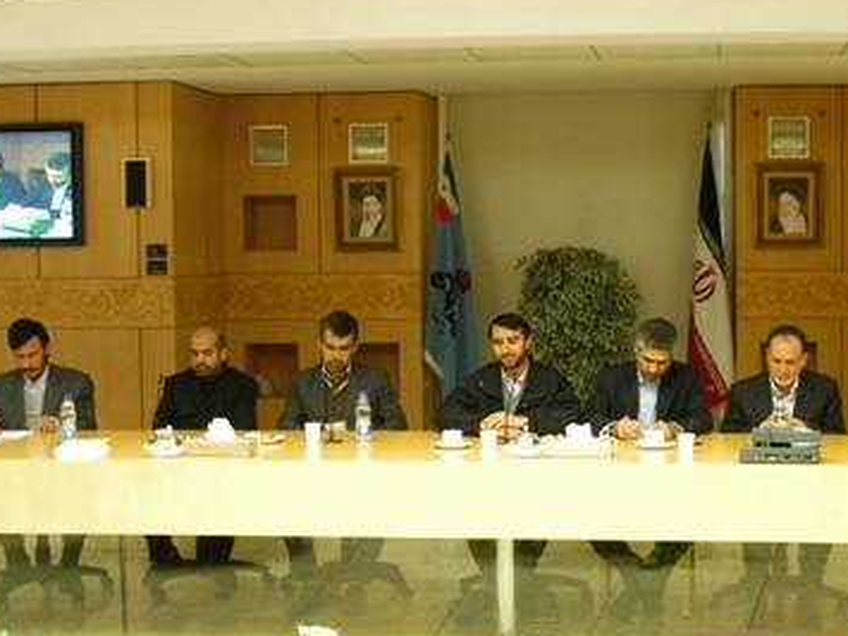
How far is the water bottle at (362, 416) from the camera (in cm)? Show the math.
Edge pixels: (363, 389), (363, 443)
Real span: about 22.7 cm
Apparent span = 443 - 389 = 54 px
Focal length: about 1530 px
Distance from the camera = focal length * real span / apparent span = 1530 * 22.7 / 54 = 643.2 cm
